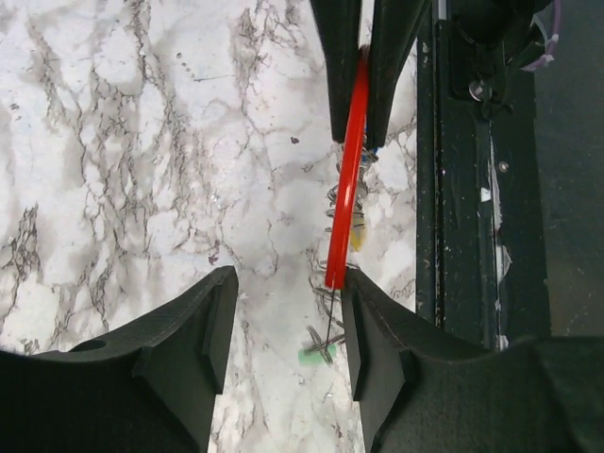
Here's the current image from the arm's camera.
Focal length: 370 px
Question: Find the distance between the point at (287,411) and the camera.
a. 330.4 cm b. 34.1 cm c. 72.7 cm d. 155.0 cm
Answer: b. 34.1 cm

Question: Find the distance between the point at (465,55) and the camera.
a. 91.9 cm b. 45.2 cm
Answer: b. 45.2 cm

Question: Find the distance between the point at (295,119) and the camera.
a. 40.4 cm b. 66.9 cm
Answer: a. 40.4 cm

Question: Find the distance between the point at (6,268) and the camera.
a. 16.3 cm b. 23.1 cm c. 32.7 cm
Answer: c. 32.7 cm

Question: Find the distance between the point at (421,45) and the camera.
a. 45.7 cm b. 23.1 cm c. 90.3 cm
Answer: a. 45.7 cm

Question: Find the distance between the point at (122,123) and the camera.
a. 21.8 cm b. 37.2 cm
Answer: b. 37.2 cm

